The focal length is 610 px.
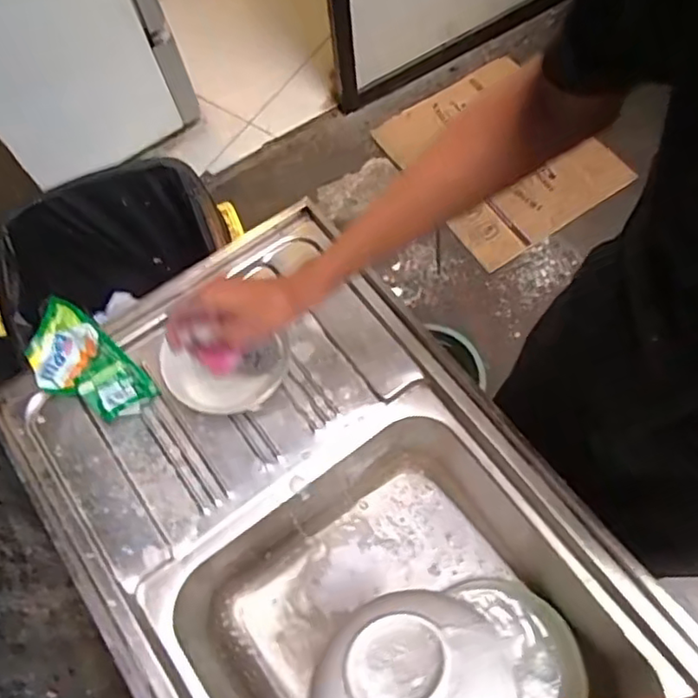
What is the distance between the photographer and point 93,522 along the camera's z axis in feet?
2.198

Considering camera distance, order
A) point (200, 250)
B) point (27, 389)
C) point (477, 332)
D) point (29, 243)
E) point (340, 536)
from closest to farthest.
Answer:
1. point (27, 389)
2. point (340, 536)
3. point (29, 243)
4. point (200, 250)
5. point (477, 332)

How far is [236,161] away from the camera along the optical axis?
1765 millimetres

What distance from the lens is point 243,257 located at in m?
0.796

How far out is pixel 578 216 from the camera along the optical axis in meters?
1.602

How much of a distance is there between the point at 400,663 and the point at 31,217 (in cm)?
99.9

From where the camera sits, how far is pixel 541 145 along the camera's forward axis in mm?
458

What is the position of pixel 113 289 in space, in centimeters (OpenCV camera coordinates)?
(-48.8, -12.2, 129.7)

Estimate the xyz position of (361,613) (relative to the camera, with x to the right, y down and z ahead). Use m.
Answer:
(0.011, 0.222, 0.503)

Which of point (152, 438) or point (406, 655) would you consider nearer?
point (406, 655)

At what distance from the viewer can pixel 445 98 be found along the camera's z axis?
179.1cm

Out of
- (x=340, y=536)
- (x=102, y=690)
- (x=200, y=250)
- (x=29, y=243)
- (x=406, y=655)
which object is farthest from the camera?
(x=200, y=250)

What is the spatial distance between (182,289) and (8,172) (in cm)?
67.6

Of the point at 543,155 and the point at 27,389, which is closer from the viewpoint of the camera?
the point at 543,155

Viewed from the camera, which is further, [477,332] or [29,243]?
[477,332]

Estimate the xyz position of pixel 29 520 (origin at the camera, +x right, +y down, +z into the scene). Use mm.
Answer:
(-389, 210, 747)

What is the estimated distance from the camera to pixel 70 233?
3.806 ft

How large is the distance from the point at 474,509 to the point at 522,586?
4.53 inches

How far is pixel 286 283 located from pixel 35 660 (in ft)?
1.414

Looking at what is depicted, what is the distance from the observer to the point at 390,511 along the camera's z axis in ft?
2.709

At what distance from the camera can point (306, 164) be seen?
1.773m

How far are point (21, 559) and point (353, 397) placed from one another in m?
0.410

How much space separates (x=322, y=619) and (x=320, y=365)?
0.333 meters
